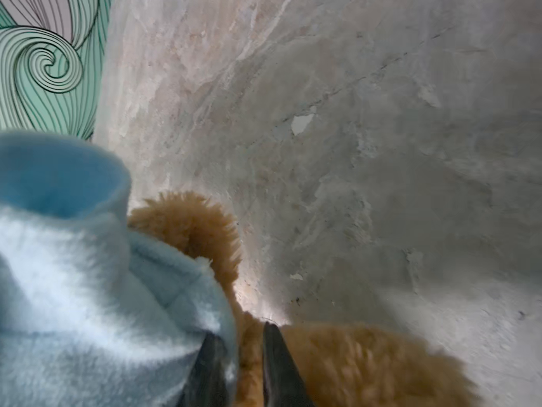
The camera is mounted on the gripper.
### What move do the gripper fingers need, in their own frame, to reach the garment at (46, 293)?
47 millimeters to the left, 37 millimeters up and 15 millimeters back to get there.

